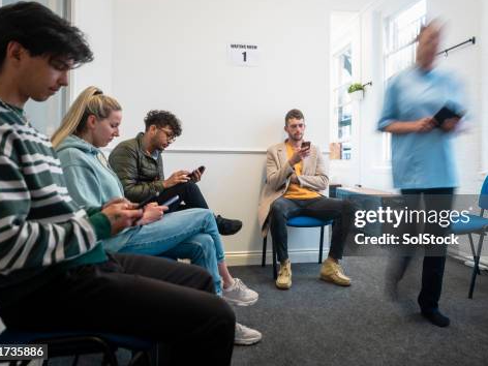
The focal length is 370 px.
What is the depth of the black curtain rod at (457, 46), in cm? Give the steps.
Opposite edges: (437, 55), (476, 39)
Physical span: about 37.8 cm
Apparent span = sqrt((476 - 437)^2 + (55 - 39)^2) = 42 px
Distance from the camera = focal length * physical span / apparent span = 370 * 37.8 / 42 = 333.0 cm
